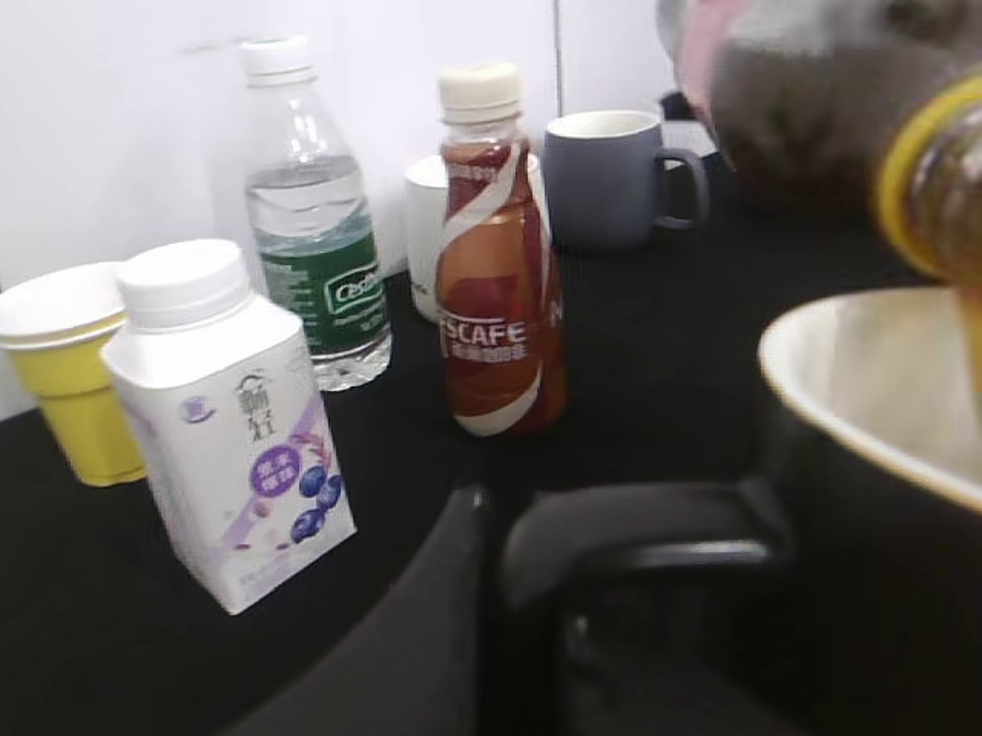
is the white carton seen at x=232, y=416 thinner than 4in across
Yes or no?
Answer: yes
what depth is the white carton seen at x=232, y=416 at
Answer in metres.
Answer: 0.241
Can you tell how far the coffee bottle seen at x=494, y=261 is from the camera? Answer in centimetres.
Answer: 30.6
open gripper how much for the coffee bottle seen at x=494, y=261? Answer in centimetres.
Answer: 4.7
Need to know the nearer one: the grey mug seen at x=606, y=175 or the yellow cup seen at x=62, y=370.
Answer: yellow cup
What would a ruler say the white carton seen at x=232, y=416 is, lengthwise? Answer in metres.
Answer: 0.124
